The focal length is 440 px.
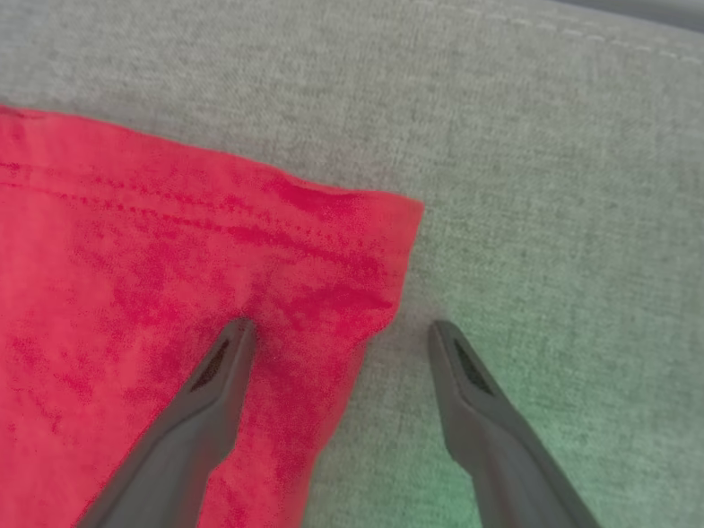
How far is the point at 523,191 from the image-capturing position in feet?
0.375

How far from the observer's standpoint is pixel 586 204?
0.115 metres

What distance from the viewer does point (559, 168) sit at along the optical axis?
0.117 metres

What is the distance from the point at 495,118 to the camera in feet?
0.384

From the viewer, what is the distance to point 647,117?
4.58 inches

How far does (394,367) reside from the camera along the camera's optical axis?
102 mm

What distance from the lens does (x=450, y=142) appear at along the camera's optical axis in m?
0.115

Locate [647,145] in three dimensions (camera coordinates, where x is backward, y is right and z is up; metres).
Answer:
(-0.116, 0.075, 0.030)

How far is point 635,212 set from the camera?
11.3 cm

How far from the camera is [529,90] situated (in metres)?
0.118

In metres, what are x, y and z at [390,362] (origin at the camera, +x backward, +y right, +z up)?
(-0.102, 0.009, -0.023)
